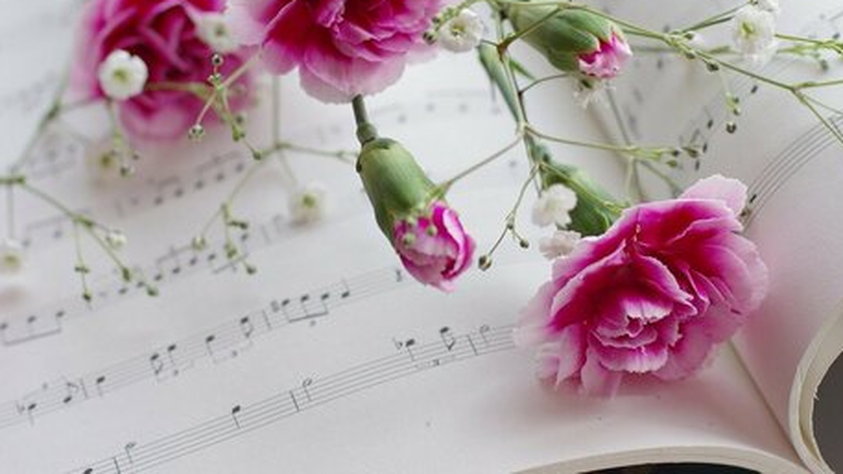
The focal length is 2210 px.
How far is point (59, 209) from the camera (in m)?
0.462
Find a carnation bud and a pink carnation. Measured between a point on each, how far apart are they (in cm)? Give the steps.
Carnation bud: pixel (414, 214), depth ≈ 38.8 cm
Pink carnation: pixel (648, 292), depth ≈ 38.8 cm
Difference across the image ≈ 4.3 cm
Depth difference = 38.8 - 38.8 = 0.0 cm
Total distance = √(difference across the image² + depth difference²) = √(4.3² + 0.0²) = 4.3 cm
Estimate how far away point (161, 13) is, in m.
0.460
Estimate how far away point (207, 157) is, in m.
0.472
